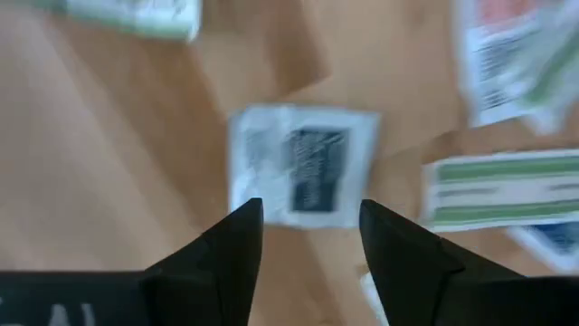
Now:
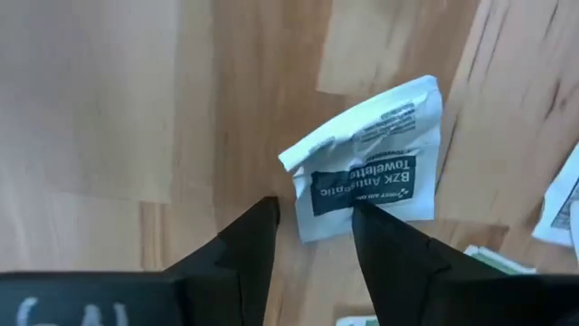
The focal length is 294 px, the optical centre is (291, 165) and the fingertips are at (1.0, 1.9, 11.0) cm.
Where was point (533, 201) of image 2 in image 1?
[455, 101]
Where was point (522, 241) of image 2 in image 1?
[473, 134]
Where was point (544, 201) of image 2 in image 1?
[462, 95]
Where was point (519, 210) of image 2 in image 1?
[451, 115]
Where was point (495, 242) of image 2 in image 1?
[452, 147]
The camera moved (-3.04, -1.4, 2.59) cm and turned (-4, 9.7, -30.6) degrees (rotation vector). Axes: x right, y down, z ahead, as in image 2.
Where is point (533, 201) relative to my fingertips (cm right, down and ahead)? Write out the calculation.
In image 1: (455, 101)
Lens distortion: small
Without the rotation = (455, 101) rotated by (4, -9.7, 30.6) degrees = (411, 160)
Shift in x = 411 - 533 = -122 px
Pixels from centre = 411 - 291 = 120 px
Depth = (focal length * move right - pixels from centre * move ahead) / shift = (294 * (-3.04) - 120 * 2.59) / (-122) = (-893.76 - 310.8) / (-122) = -1204.56 / (-122) = 9.9 cm
Right of the camera = (x - centre x) * depth / focal length = (533 - 291) * 9.9 / 294 = 8.1 cm
Down from the camera = (y - centre y) * depth / focal length = (201 - 165) * 9.9 / 294 = 1.2 cm
From the fingertips = (right, down, depth) - fingertips = (8.1, 1.2, 9.9) - (1.0, 1.9, 11.0) = (7.1, -0.7, -1.1) cm
Is that point where the fingertips would close? no
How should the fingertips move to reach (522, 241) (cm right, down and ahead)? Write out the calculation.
In image 1: (473, 134)
Lens distortion: small
Without the rotation = (473, 134) rotated by (4, -9.7, 30.6) degrees = (408, 194)
Shift in x = 408 - 522 = -114 px
Pixels from centre = 408 - 291 = 117 px
Depth = (focal length * move right - pixels from centre * move ahead) / shift = (294 * (-3.04) - 117 * 2.59) / (-114) = (-893.76 - 303.03) / (-114) = -1196.79 / (-114) = 10.5 cm
Right of the camera ≈ 8.4 cm
Down from the camera ≈ 2.8 cm
From the fingertips = (right, down, depth) - fingertips = (8.4, 2.8, 10.5) - (1.0, 1.9, 11.0) = (7.4, 0.9, -0.5) cm
Is that point where the fingertips would close? no
